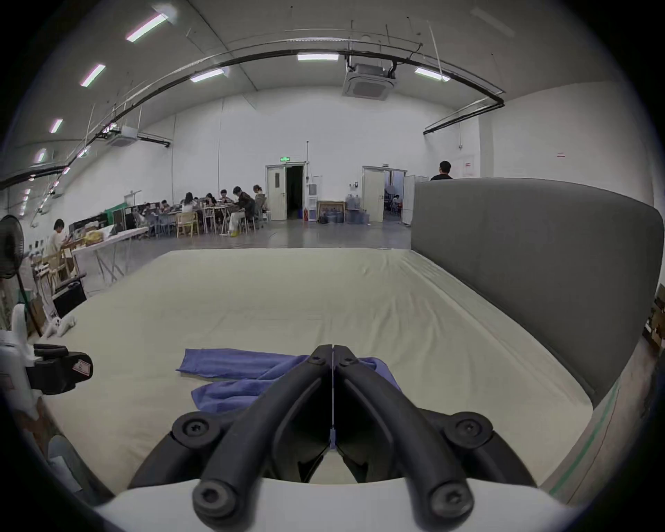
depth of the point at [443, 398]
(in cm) 29.6 cm
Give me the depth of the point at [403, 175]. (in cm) 704.2 cm
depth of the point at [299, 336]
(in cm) 50.1 cm
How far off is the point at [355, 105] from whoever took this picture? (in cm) 578.3 cm
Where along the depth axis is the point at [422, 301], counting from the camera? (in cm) 67.4 cm
